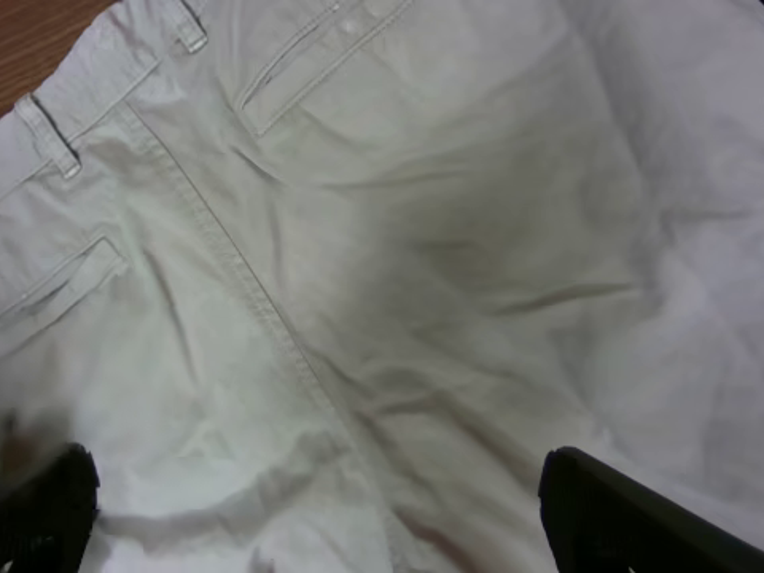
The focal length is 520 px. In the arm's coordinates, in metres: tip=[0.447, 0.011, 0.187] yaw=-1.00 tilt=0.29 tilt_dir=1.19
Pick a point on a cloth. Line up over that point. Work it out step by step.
Cloth: at (358, 247)
Going straight down, the gripper lands at: (380, 283)
Gap right in the picture ≈ -0.012 m
Gap up in the picture ≈ 0.020 m
Picture right, in the arm's axes = (cos(yaw), sin(yaw)) = (cos(-1.00), sin(-1.00)) = (0.540, -0.841)
Picture up, in the arm's axes = (-sin(yaw), cos(yaw)) = (0.841, 0.540)
Move = gap right × picture right + gap up × picture up = -0.012 × (0.540, -0.841) + 0.020 × (0.841, 0.540) = (0.010, 0.021) m
Goal = tip + move = (0.447, 0.011) + (0.010, 0.021) = (0.457, 0.032) m
Length of the move = √(0.010² + 0.021²) = 0.023 m
Already lined up (within 0.02 m)? 0.023 ≥ 0.02, so no
